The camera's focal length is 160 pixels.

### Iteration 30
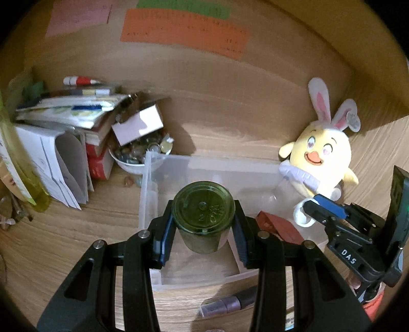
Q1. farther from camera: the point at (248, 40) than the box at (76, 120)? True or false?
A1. true

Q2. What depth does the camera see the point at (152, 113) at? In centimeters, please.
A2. 20.1 centimeters


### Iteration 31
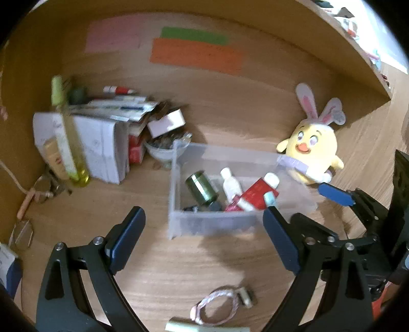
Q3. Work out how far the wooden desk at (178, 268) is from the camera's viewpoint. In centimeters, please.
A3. 18.7 centimeters

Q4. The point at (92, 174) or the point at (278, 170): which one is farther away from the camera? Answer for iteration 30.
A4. the point at (278, 170)

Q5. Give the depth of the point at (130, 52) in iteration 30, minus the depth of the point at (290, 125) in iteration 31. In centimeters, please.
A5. -23.6 centimeters

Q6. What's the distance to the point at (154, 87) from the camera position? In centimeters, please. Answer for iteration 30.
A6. 23.6 centimeters

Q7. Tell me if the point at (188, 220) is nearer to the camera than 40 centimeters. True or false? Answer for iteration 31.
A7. true

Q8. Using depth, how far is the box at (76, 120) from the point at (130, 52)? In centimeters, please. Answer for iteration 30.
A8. 14.8 centimeters

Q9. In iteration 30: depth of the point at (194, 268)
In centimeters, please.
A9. 17.2 centimeters

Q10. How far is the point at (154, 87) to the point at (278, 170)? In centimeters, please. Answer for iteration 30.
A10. 26.4 centimeters

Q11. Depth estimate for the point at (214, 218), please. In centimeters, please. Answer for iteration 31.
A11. 19.2 centimeters

